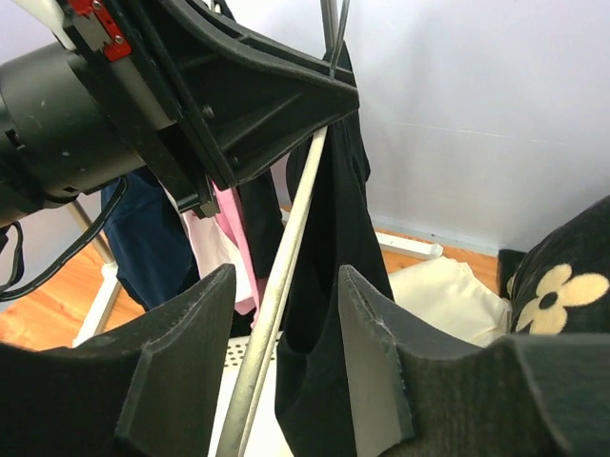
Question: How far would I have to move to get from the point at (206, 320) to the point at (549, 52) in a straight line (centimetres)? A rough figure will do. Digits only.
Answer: 61

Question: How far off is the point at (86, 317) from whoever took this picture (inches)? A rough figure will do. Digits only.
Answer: 27

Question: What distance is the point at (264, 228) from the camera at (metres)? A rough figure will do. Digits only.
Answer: 0.39

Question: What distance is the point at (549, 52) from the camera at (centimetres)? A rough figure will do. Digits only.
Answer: 51

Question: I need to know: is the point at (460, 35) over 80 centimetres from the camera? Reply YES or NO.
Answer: NO.

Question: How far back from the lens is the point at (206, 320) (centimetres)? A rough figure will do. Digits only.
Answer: 10

